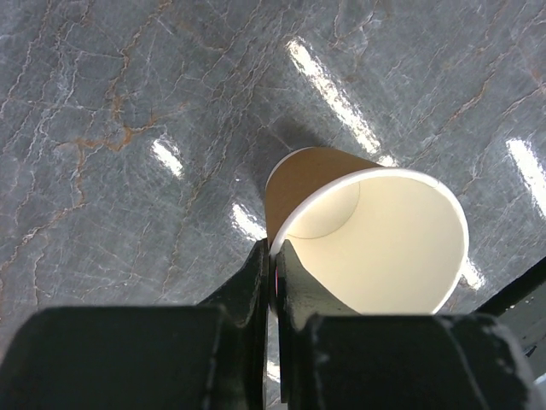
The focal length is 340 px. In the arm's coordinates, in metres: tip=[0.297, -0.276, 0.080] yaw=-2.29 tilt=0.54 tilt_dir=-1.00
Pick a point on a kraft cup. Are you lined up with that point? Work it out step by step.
Kraft cup: at (378, 232)
Where the gripper would land: (257, 197)
Offset right in the picture ≈ 0.066 m
Offset up in the picture ≈ -0.013 m
Picture right, in the arm's axes = (cos(yaw), sin(yaw)) = (cos(-2.29), sin(-2.29)) = (-0.659, -0.752)
Picture up, in the arm's axes = (-sin(yaw), cos(yaw)) = (0.752, -0.659)
Move = offset right × picture right + offset up × picture up = 0.066 × (-0.659, -0.752) + (-0.013) × (0.752, -0.659) = (-0.053, -0.041) m
Goal = tip + move = (0.297, -0.276) + (-0.053, -0.041) = (0.244, -0.317) m
Distance to move = √((-0.053)² + (-0.041)²) = 0.067 m
Lined up (within 0.02 m)? 0.067 ≥ 0.02, so no
